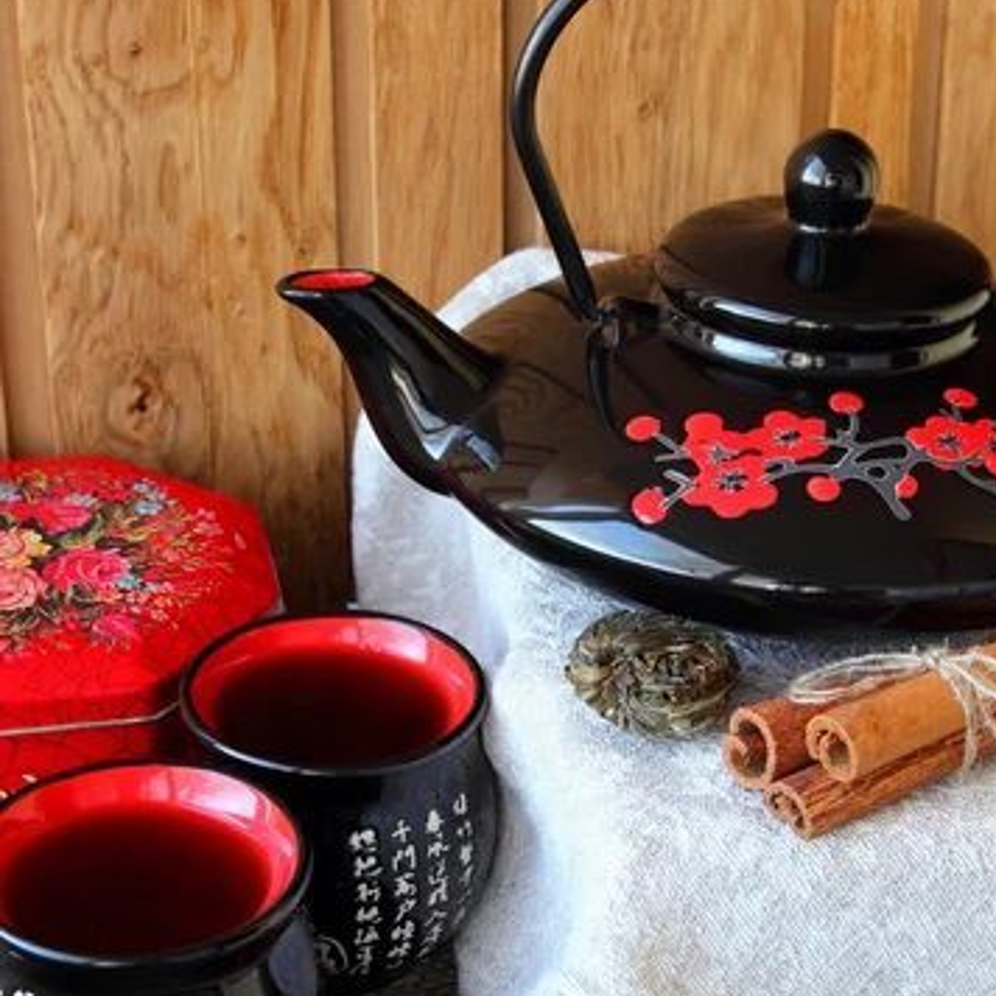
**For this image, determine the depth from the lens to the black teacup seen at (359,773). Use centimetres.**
58.1 centimetres.

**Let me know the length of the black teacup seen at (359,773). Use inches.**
3.1 inches.

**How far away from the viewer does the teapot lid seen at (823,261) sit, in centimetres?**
61.2 centimetres.

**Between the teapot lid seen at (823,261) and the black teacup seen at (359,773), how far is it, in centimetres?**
15.2 centimetres.

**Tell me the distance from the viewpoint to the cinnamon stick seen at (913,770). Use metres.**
0.575 metres.

